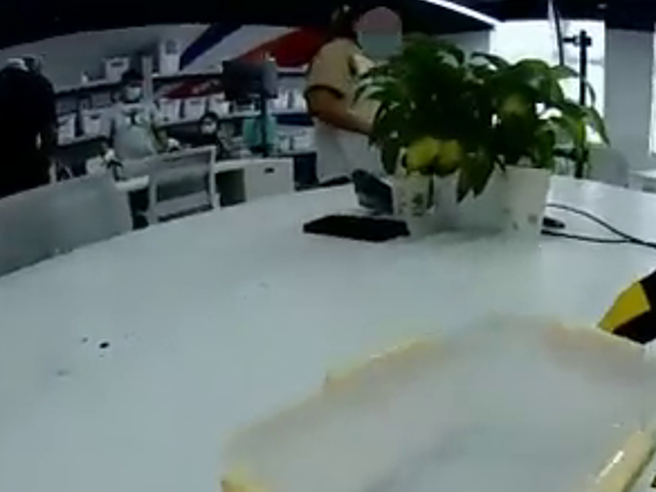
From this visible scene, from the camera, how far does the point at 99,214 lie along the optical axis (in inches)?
39.53

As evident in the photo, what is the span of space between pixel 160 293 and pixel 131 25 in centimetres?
562.6

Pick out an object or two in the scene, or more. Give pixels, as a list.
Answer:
- clear container (443, 481)

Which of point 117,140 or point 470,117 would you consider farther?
point 117,140

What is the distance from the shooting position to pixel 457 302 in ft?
1.442

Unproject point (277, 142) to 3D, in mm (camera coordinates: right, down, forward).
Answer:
(-503, -1001, 4502)

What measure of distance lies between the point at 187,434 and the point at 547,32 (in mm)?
6552

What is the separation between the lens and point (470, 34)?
6.189 meters

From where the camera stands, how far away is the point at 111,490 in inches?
8.55

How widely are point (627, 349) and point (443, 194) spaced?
569 millimetres

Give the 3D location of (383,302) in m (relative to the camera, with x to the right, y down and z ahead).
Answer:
(0.052, 0.054, 0.450)

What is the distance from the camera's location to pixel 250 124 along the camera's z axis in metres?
4.383

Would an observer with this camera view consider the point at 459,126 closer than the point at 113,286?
No

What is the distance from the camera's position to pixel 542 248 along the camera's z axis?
2.066ft

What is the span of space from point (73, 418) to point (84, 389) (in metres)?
0.043

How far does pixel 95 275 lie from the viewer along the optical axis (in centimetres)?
66.9

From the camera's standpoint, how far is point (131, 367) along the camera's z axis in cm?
36.0

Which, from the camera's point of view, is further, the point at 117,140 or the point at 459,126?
the point at 117,140
